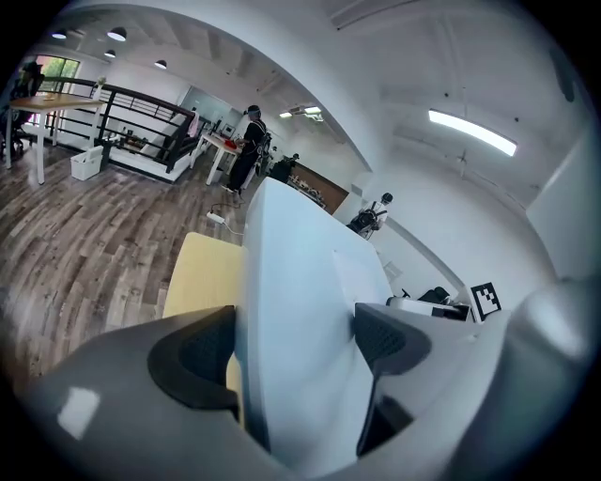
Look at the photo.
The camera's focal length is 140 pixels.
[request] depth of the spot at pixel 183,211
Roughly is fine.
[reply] 1.4 m
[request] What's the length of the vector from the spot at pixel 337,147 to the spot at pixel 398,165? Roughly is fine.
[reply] 2.5 m
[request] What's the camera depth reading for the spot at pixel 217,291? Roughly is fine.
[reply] 0.3 m
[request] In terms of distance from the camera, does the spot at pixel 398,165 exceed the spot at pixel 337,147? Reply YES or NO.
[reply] NO
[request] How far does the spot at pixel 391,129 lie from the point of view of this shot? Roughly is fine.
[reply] 2.4 m
